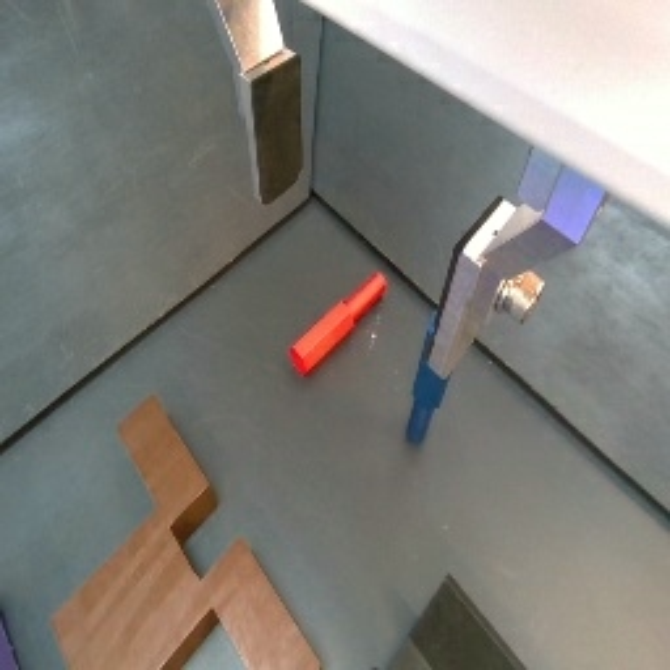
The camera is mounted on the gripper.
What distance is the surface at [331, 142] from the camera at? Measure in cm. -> About 42.5cm from the camera.
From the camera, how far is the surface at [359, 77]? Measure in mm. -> I'd estimate 412mm.
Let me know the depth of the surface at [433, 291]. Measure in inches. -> It's 14.8in away.
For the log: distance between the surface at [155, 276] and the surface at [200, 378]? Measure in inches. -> About 3.2in apart.
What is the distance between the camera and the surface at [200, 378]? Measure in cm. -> 33.9cm.
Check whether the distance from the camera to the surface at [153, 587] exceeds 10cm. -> yes
